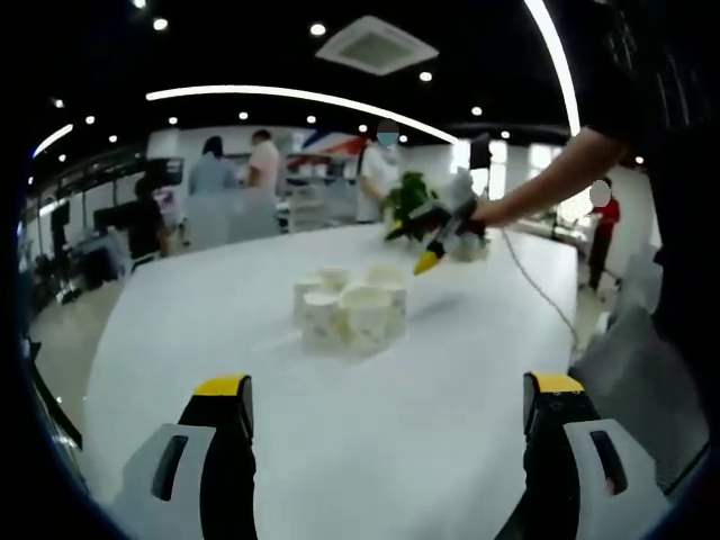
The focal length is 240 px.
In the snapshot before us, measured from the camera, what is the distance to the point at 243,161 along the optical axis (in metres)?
3.864

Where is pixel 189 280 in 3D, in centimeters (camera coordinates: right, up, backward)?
(-59.3, -1.6, -55.9)

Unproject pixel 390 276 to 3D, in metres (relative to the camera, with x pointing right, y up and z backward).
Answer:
(0.017, -0.002, -0.466)

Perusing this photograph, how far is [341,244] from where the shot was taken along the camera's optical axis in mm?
997

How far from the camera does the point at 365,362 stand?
0.340 metres

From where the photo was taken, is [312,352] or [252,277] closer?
[312,352]

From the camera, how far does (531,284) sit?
2.230 feet

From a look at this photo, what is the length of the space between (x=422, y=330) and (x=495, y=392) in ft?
0.601

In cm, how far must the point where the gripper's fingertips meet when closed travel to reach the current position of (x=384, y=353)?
25.1

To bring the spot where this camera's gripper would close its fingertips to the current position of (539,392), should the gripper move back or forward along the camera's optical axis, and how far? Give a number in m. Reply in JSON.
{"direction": "back", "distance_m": 0.047}

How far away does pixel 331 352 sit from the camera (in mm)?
357

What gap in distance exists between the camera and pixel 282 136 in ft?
13.835

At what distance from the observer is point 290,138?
433.1 centimetres

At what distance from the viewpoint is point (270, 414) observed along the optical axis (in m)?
0.230

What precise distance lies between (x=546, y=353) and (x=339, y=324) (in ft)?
1.225

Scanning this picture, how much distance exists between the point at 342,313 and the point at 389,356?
0.100m

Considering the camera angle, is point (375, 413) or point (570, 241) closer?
point (375, 413)

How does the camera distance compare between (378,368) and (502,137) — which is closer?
(378,368)

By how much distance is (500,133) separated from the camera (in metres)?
4.175

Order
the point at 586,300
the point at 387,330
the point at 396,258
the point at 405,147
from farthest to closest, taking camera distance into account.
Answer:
the point at 405,147 > the point at 586,300 > the point at 396,258 > the point at 387,330

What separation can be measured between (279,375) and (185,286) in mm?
494

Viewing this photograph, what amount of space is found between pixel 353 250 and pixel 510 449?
0.826 meters

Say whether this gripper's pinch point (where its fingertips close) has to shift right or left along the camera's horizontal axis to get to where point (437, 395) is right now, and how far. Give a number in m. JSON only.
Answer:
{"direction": "right", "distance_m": 0.075}

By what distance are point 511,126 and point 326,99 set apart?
3531mm

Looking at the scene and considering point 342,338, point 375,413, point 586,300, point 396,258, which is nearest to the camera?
point 375,413

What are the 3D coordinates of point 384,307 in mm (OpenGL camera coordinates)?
(3, -46, -342)

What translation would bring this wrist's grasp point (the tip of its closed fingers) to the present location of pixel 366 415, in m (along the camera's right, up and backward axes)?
(-0.017, -0.116, -0.124)
